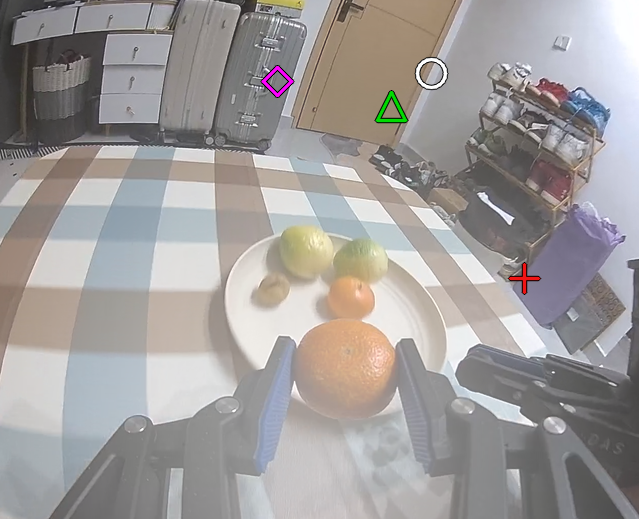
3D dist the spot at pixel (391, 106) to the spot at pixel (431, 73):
0.5 m
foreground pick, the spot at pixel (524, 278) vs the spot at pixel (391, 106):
The spot at pixel (524, 278)
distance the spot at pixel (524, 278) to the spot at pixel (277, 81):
1.6 m
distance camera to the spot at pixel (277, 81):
1.4 m
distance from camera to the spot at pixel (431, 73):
2.1 m
